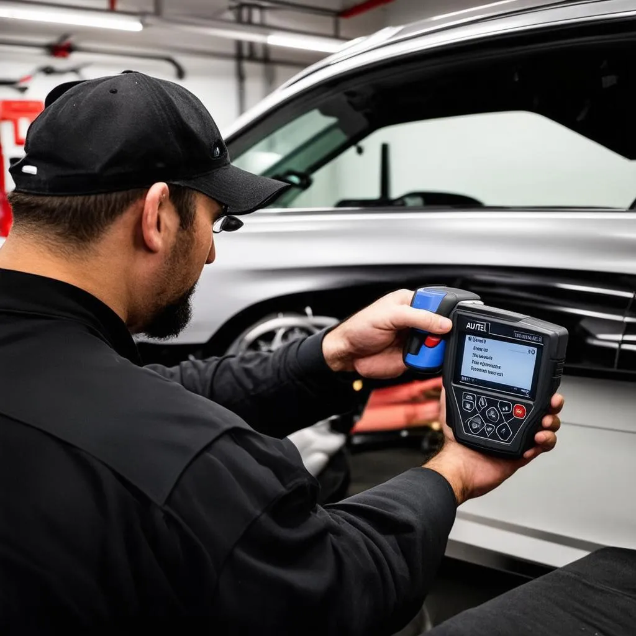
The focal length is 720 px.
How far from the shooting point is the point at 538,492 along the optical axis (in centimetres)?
159

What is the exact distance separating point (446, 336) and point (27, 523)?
2.05 ft

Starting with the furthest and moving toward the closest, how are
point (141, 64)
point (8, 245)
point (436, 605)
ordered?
point (141, 64), point (436, 605), point (8, 245)

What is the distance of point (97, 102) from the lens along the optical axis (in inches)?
34.7

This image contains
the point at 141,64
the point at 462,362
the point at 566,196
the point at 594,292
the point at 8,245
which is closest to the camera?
the point at 8,245

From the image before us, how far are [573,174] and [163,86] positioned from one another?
1.66 m

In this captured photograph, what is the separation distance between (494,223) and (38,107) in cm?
590

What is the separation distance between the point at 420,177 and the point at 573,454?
6.04 m

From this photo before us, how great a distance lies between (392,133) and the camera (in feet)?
9.54

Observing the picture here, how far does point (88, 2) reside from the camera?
6953 mm

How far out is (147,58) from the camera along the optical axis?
7.38 m

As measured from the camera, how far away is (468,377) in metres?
1.05

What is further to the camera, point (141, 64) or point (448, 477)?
point (141, 64)

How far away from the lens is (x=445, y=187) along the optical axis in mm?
7895

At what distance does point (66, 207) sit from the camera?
2.77 ft

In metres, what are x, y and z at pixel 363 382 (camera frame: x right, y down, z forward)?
(0.09, 0.12, 1.36)

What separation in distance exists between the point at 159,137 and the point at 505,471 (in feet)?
2.12

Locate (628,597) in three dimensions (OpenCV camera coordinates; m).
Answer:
(0.52, 0.47, 1.20)

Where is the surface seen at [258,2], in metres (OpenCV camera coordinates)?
(-0.65, -3.41, 7.80)

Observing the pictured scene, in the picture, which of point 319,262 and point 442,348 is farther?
point 319,262

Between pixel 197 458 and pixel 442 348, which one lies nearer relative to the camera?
pixel 197 458

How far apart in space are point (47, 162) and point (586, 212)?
45.6 inches

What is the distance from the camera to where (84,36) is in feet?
23.0
